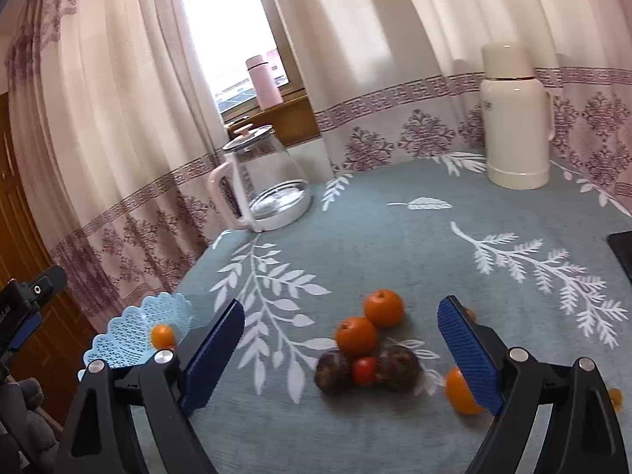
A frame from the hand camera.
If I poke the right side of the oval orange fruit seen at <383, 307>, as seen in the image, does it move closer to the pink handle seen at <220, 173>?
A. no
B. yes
B.
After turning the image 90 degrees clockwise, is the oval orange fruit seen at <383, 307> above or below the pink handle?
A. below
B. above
A.
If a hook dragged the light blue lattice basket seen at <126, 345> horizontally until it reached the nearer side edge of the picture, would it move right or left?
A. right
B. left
B.
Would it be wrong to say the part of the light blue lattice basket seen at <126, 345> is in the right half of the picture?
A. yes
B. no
A.
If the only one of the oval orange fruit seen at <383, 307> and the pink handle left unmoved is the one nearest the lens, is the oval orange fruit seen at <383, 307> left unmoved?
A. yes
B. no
A.
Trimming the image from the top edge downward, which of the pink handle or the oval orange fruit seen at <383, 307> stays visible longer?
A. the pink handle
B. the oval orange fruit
B.
